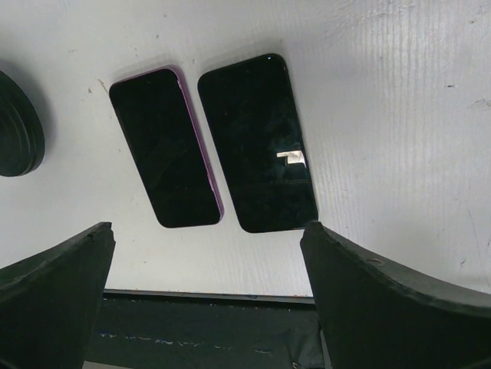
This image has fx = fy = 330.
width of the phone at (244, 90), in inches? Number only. 2.8
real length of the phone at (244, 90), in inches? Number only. 5.7
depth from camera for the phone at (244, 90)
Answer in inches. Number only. 10.1
